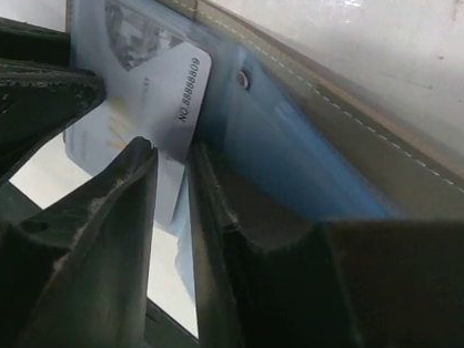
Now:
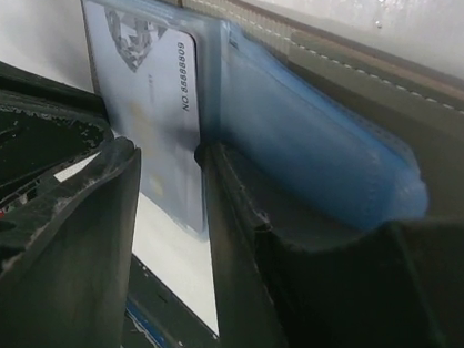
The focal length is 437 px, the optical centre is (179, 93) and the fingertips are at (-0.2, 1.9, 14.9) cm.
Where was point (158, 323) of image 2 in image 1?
[141, 339]
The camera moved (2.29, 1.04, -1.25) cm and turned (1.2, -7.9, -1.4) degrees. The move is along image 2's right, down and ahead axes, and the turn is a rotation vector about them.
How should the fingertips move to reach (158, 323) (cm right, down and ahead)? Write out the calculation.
In image 1: (141, 339)
Lens distortion: small
With the camera's turn undone = (141, 339) rotated by (-1.2, 7.9, 1.4) degrees = (195, 350)
Disparity in x = 195 − 158 = 37 px
Pixels from centre = 195 − 179 = 16 px
Depth = (focal length × move right − pixels from centre × move ahead) / disparity = (437 × 2.29 − 16 × (-1.25)) / 37 = (1000.73 − (-20)) / 37 = 1020.73 / 37 = 27.6 cm
Right of the camera ≈ -1.3 cm
Down from the camera ≈ 14.7 cm
Offset = (right, down, depth) − fingertips = (-1.3, 14.7, 27.6) − (-0.2, 1.9, 14.9) = (-1.1, 12.8, 12.7) cm
Would the fingertips close on that exact spot? no
